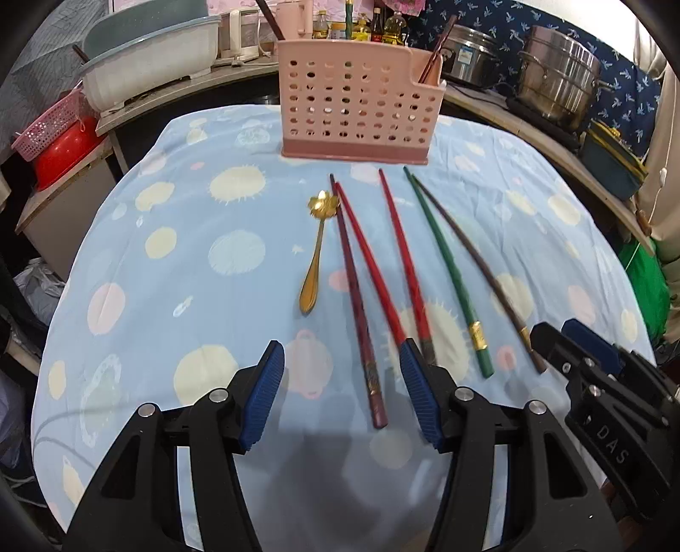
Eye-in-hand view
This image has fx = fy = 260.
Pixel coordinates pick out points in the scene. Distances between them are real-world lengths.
The vector from point column 270, row 138 to point column 375, row 333 has a length of 30.3 cm.
Relative to the camera, point column 477, row 293 sits at a depth of 18.8 cm.
The camera is separated from point column 226, row 66 by 57.5 cm.
The distance from the camera to point column 375, row 333 minus the distance to point column 220, row 414 comes out to 9.6 cm.
From the viewpoint of this photo, point column 189, row 222 is 21.5 cm away.
As the crow flies, point column 226, row 66 to point column 189, row 222 is 75.0 cm.
Of point column 270, row 138 and point column 260, row 480, the more distant from the viewpoint is point column 270, row 138.
